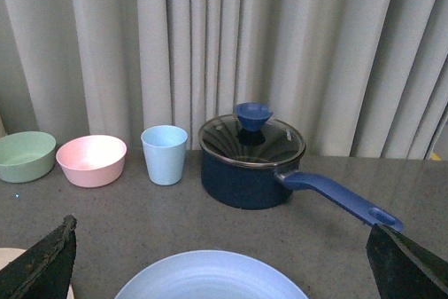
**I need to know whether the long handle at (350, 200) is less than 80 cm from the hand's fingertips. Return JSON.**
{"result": true}

